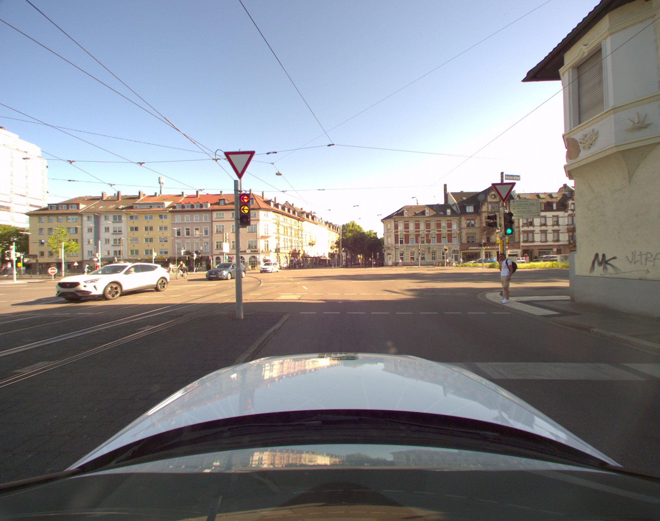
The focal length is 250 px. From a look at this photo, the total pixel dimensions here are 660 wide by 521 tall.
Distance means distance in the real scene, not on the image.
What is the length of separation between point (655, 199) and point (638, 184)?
0.53 m

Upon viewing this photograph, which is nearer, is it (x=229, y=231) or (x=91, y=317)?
(x=91, y=317)

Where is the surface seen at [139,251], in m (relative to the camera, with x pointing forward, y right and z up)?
(58.42, -46.16, 1.70)

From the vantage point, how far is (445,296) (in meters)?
9.89

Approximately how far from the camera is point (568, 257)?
776 cm

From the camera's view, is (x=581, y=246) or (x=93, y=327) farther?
(x=581, y=246)

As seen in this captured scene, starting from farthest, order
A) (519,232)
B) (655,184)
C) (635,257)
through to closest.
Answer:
(519,232) > (635,257) > (655,184)

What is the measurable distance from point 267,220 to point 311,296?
2058 inches

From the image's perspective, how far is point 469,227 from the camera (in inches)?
2254

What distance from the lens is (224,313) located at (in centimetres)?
697

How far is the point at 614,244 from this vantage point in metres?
6.49

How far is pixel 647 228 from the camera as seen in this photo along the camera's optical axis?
5.79 meters

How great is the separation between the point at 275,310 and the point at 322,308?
1431 mm

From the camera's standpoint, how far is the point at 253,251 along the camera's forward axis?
58099 millimetres

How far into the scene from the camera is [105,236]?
58.6 metres

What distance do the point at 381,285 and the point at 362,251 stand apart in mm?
66282

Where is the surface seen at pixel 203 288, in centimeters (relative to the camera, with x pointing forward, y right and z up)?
(1418, -753, -166)

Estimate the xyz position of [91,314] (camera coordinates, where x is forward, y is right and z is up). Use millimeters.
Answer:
(7054, -6948, -1571)

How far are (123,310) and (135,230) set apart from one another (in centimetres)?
6943

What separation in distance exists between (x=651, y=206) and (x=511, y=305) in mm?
3816

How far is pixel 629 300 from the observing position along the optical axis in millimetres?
6141

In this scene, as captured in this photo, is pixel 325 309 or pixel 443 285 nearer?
pixel 325 309

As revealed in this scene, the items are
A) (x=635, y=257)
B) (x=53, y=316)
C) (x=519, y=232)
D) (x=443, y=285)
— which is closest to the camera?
(x=635, y=257)
